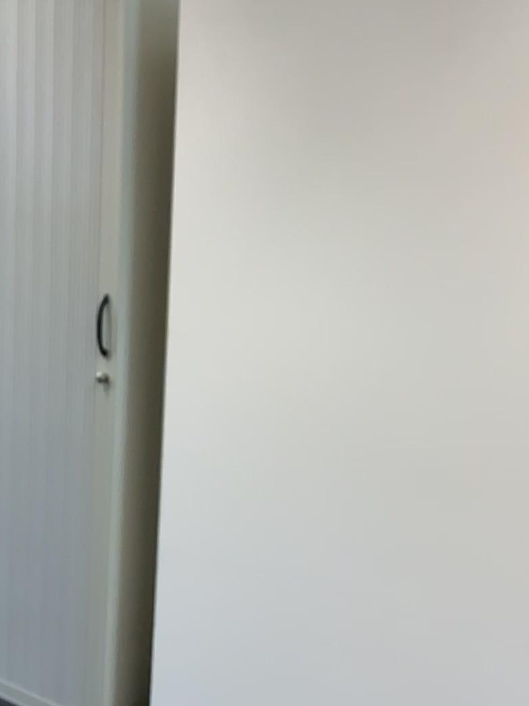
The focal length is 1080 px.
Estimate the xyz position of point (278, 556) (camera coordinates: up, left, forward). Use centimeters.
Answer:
(-46, -3, 250)

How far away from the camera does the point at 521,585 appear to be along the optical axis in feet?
7.25

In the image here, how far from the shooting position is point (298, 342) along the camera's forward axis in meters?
2.38

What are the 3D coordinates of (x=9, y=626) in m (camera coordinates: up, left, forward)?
(-0.74, 0.69, 2.99)

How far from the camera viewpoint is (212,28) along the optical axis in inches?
92.9

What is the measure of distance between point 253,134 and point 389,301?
1.57ft

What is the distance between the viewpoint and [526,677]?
2.24 metres

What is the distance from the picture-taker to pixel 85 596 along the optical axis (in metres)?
2.80

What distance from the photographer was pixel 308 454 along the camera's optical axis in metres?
2.42

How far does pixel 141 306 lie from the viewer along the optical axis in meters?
2.58

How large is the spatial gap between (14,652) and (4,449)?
0.56 metres

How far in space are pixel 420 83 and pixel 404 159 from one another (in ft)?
0.51

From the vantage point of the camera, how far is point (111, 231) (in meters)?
2.57

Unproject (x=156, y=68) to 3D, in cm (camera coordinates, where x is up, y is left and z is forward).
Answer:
(64, 24, 244)

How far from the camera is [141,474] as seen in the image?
8.79 feet

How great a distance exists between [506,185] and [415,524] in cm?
74

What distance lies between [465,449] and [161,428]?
76 cm
